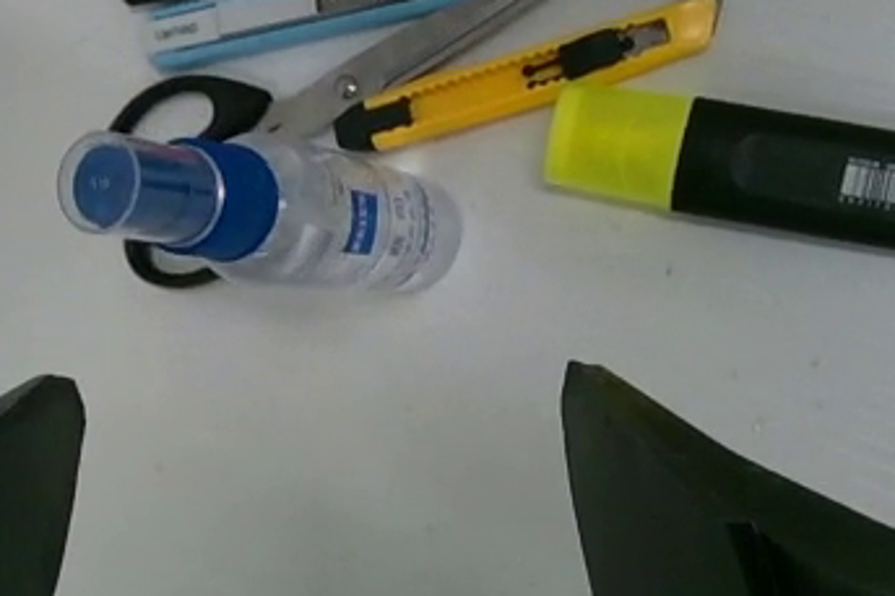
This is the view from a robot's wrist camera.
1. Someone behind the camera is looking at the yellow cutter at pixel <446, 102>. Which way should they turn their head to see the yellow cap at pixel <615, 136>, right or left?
Right
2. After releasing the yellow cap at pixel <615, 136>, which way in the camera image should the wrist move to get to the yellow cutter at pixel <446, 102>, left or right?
Left
